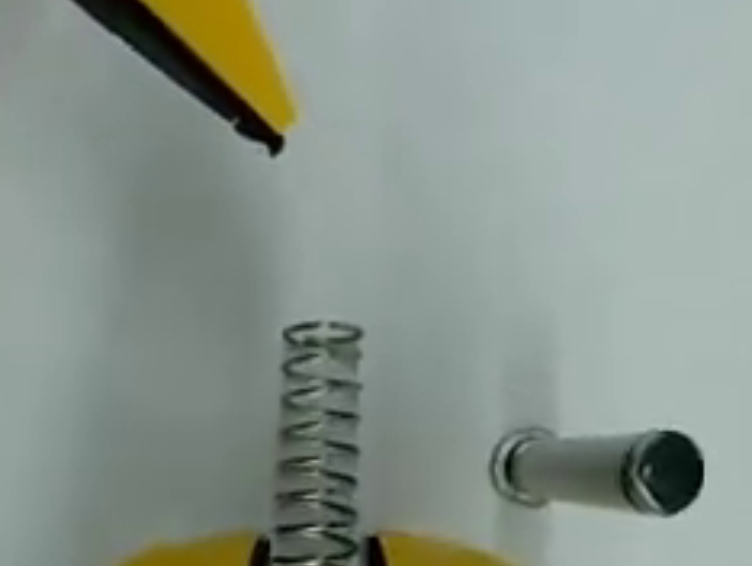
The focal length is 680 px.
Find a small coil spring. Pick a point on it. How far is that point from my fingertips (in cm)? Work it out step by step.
Where the fingertips would meet: pixel (312, 555), depth ≈ 12.5 cm
Small coil spring: pixel (319, 416), depth ≈ 12.9 cm
Ahead = object depth − fingertip depth = 12.9 − 12.5 = 0.4 cm
Right of the fingertips ≈ 0.1 cm
Down from the fingertips ≈ -2.8 cm
Straight-line distance = √(ahead² + right² + down²) = √(0.4² + 0.1² + (-2.8)²) = 2.8 cm
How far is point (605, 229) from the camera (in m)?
0.145
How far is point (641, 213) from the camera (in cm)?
14.6
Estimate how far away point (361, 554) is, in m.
0.122
